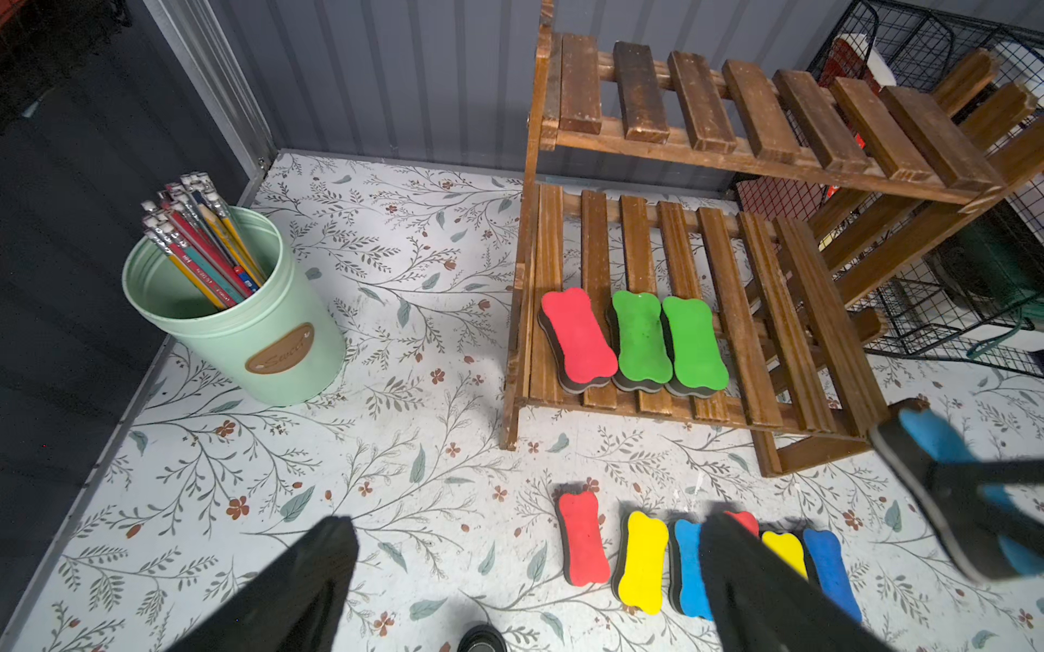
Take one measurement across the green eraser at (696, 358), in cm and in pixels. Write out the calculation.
Real size ~ 7.2 cm
Edge pixels: (692, 298), (699, 397)
Size in the image = sqrt((699 - 692)**2 + (397 - 298)**2) = 99 px
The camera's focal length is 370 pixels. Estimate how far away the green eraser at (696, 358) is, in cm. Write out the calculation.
Depth = focal length * real size / size in the image = 370 * 7.2 / 99 = 26.9 cm
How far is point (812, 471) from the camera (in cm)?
40.1
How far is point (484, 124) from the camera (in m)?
0.56
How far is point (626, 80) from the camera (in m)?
0.24
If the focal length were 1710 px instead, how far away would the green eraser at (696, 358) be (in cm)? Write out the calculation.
Depth = focal length * real size / size in the image = 1710 * 7.2 / 99 = 124.4 cm
